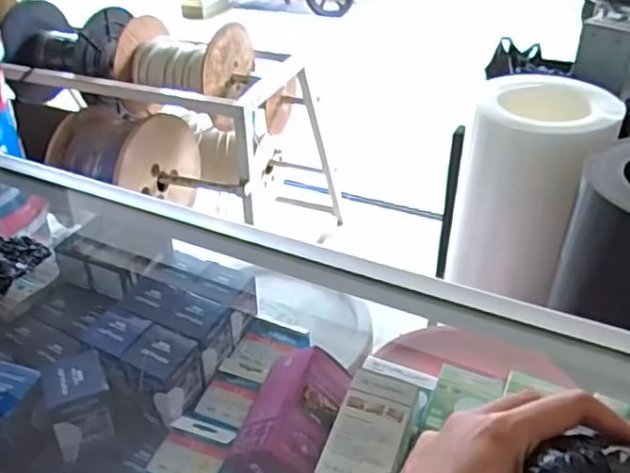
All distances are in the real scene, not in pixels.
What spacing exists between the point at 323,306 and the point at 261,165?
1316 millimetres

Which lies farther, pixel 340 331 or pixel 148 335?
pixel 340 331

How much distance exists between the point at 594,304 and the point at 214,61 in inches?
39.68

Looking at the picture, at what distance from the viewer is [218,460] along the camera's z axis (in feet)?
1.693

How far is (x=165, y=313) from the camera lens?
0.585 metres

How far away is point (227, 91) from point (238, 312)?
3.412 feet

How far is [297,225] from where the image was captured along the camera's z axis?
238.2 centimetres

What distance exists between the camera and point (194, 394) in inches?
22.56

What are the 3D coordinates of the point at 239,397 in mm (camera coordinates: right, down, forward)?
(-73, 155, 586)

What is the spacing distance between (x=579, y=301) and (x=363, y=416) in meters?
0.500

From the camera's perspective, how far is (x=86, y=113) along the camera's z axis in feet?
5.063

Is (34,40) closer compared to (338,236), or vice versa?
(34,40)

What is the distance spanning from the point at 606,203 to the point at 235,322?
49.2cm

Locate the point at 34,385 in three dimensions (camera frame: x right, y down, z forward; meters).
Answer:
(-0.246, 0.131, 0.519)

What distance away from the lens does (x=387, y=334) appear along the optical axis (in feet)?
3.179

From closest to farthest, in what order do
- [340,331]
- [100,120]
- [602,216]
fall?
[602,216] < [340,331] < [100,120]

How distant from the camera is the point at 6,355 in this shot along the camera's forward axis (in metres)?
0.571

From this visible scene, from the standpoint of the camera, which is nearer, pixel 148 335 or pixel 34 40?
pixel 148 335

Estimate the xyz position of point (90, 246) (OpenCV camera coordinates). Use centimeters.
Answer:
(-23.5, 1.1, 62.1)

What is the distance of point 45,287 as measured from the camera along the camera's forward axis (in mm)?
636

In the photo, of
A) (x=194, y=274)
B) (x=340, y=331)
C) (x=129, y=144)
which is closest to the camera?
(x=194, y=274)

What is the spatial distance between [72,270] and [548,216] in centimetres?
77.9

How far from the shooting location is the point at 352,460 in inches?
18.25
